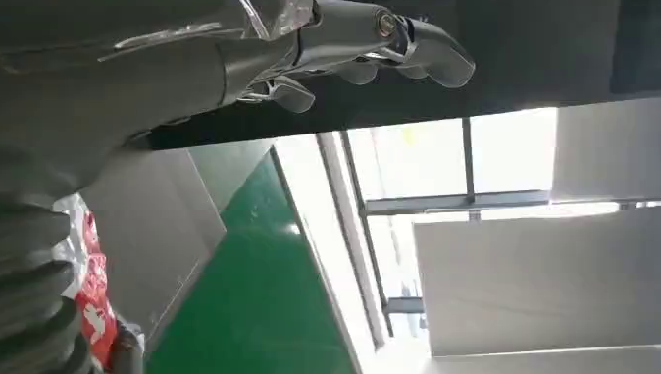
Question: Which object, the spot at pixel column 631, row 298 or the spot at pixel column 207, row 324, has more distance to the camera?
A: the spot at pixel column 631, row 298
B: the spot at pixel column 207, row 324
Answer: A: the spot at pixel column 631, row 298

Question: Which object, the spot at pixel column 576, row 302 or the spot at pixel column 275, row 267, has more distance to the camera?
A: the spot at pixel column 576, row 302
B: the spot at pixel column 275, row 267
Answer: A: the spot at pixel column 576, row 302

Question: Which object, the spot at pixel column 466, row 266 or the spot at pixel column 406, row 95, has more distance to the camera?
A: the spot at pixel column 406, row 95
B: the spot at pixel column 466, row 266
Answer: B: the spot at pixel column 466, row 266

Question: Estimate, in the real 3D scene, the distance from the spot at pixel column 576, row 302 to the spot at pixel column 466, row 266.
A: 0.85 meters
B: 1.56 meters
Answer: A: 0.85 meters

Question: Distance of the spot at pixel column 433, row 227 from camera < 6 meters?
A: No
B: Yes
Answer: B: Yes

